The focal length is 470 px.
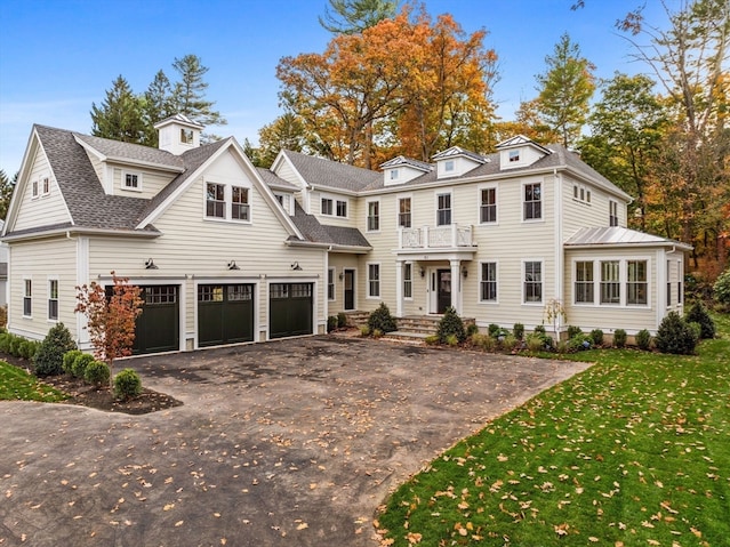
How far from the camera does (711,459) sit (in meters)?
6.21

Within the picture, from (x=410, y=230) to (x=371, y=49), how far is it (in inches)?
643

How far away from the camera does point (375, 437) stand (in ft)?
23.7

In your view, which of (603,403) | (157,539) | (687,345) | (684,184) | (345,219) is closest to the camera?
(157,539)

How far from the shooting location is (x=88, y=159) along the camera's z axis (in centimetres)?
1577

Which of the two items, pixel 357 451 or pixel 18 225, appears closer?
pixel 357 451

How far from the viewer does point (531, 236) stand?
17.8 meters

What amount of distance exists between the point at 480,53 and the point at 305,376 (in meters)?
28.0

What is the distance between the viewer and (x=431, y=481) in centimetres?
564

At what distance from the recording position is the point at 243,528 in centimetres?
469

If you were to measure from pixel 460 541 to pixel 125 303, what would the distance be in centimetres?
890

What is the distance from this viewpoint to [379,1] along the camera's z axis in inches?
1410

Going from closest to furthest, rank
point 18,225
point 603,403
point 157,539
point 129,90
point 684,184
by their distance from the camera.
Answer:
point 157,539
point 603,403
point 18,225
point 684,184
point 129,90

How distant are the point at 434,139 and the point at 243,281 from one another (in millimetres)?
20778

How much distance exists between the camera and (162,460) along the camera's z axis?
635cm

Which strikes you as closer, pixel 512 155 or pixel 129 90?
pixel 512 155

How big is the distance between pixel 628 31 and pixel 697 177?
9.54 metres

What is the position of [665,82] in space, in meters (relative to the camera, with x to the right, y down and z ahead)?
(17.10, -10.86, 26.90)

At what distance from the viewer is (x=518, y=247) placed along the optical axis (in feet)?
59.7

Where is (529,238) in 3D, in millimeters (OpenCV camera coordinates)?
(6223, -1341, 17883)

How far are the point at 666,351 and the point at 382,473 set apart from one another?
12.7 metres

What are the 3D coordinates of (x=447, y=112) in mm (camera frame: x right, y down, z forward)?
(6007, -11762, 34523)

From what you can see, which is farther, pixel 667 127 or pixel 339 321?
pixel 667 127
